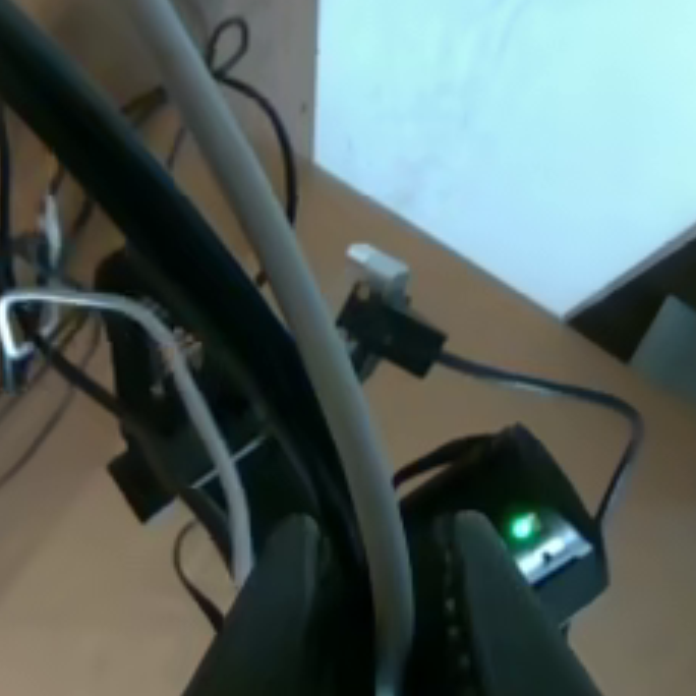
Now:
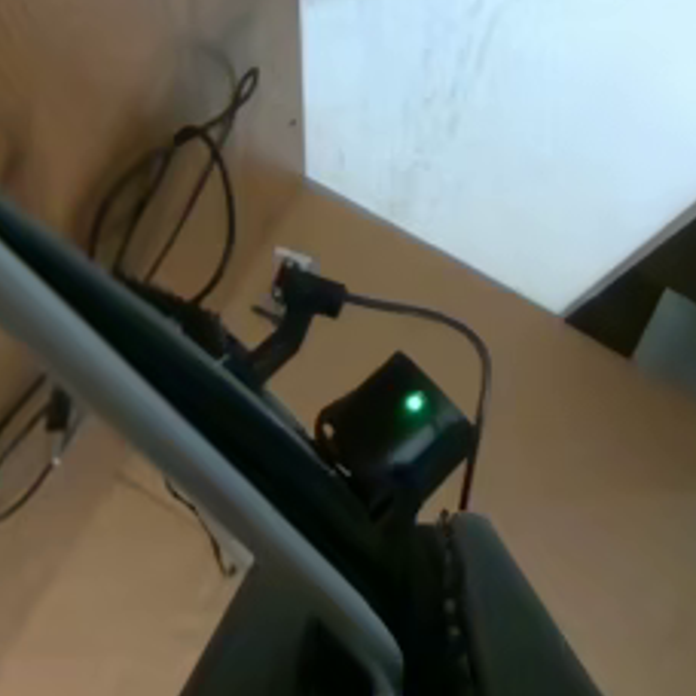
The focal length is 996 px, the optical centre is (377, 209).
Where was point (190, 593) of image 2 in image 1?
[170, 575]
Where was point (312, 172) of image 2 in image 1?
[320, 157]
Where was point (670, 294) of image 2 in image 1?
[672, 301]
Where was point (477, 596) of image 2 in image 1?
on the gripper
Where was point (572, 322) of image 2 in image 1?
[574, 325]
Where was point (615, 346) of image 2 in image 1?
[614, 350]
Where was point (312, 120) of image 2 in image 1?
[323, 106]
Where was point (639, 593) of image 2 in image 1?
[624, 604]
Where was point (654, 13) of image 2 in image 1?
[684, 16]
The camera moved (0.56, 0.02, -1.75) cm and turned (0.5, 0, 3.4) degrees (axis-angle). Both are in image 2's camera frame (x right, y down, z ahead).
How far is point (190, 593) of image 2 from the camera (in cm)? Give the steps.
In image 1: (170, 575)
Lens distortion: small
Without the rotation = (170, 575) rotated by (-0.5, 0, -3.4) degrees = (192, 597)
Disparity in y = 597 - 593 = 4 px, too small to triangulate
Depth by eye ≈ 110.0 cm
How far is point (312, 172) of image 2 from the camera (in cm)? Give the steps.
In image 1: (320, 157)
Lens distortion: small
Without the rotation = (320, 157) rotated by (-0.5, 0, -3.4) degrees = (317, 169)
Disparity in x = 317 - 312 = 5 px, too small to triangulate
Depth by eye ≈ 121.6 cm
